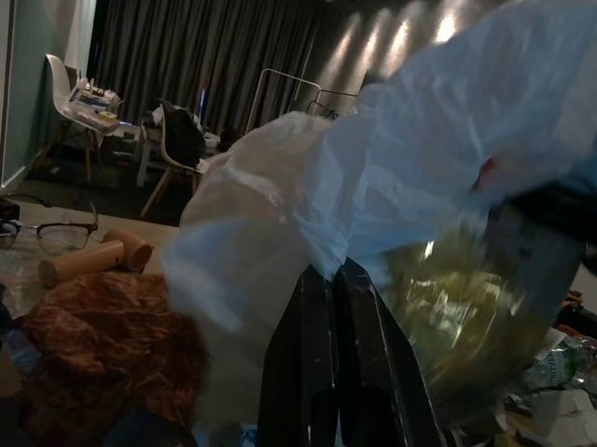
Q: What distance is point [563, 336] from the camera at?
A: 0.497 m, roughly.
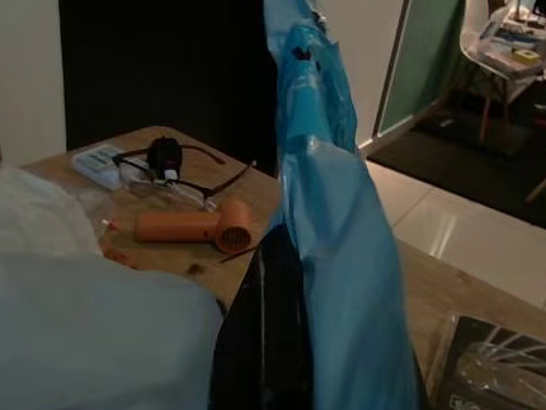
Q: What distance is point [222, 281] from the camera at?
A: 0.516 m, roughly.
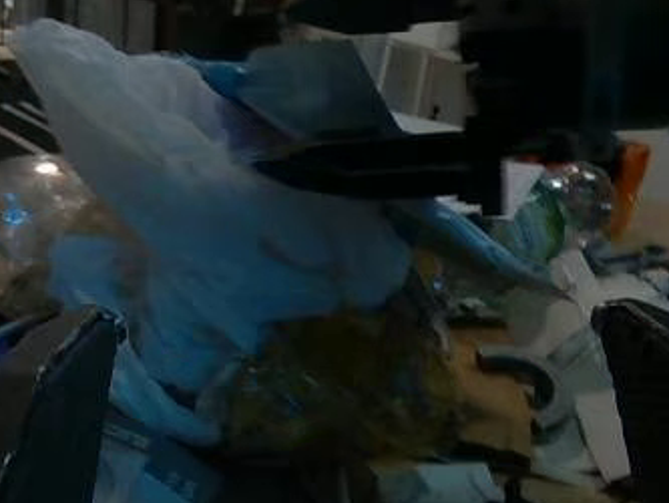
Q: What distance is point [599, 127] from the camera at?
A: 0.259 m, roughly.
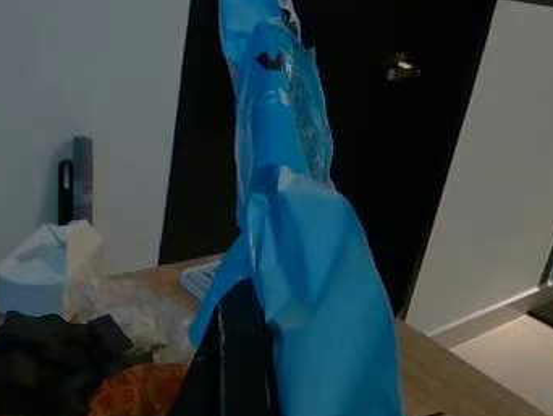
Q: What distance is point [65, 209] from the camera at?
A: 0.964 m, roughly.
